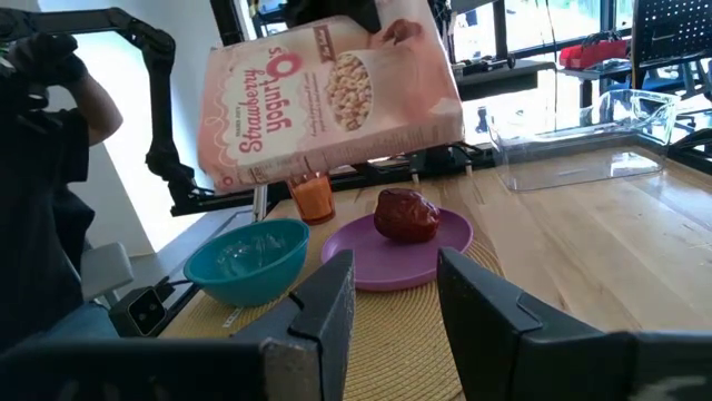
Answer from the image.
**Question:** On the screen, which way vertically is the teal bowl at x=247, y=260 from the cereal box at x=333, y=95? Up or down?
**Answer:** Down

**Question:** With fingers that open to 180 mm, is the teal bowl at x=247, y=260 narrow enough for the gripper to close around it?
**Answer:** Yes

